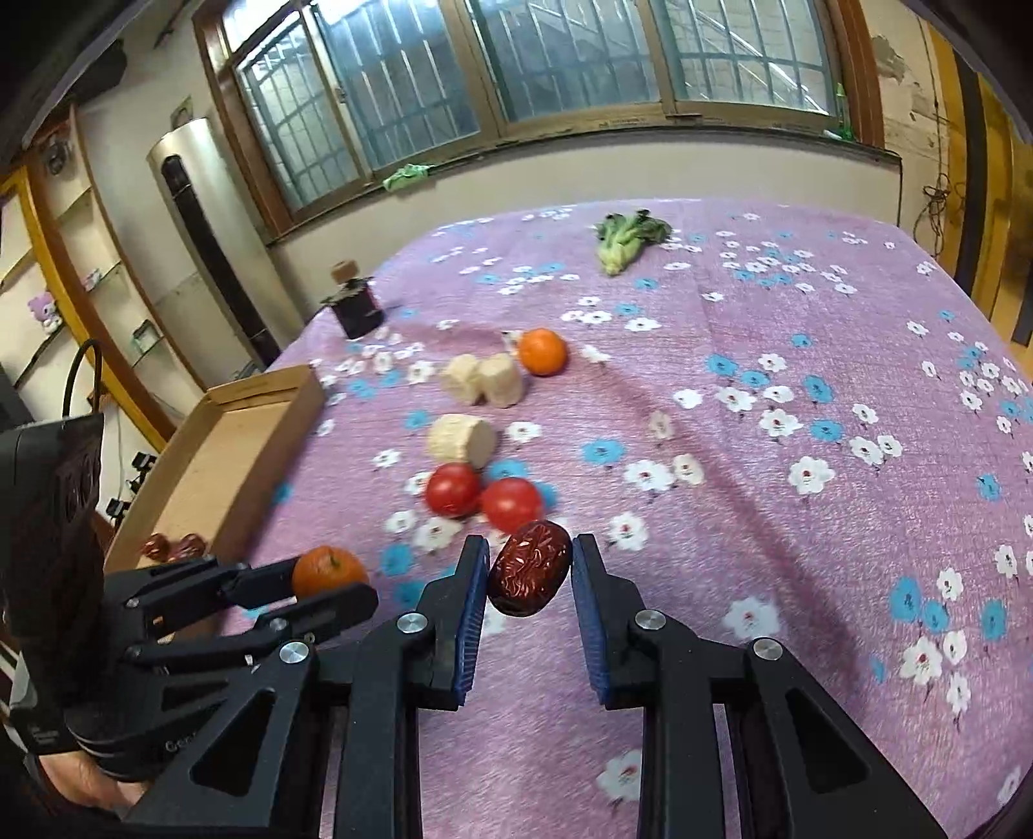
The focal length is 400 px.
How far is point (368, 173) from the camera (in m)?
1.339
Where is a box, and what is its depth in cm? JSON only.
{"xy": [213, 482], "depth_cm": 30.4}
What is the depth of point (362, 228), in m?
1.447
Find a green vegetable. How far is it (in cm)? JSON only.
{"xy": [622, 234], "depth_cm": 39.8}
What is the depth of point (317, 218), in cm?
145.7
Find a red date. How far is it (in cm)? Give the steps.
Pixel: (529, 572)
Edges: (500, 551), (559, 586)
Span in the image = √((559 − 500)² + (586 − 551)²) = 69 px
True span ≈ 2.0 cm
Distance = focal length × true span / span in the image = 400 × 2.0 / 69 = 11.6 cm
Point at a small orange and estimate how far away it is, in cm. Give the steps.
Pixel: (540, 348)
Edges: (518, 352), (567, 352)
Span in the image = 567 − 518 = 49 px
True span ≈ 3.4 cm
Distance = focal length × true span / span in the image = 400 × 3.4 / 49 = 27.8 cm
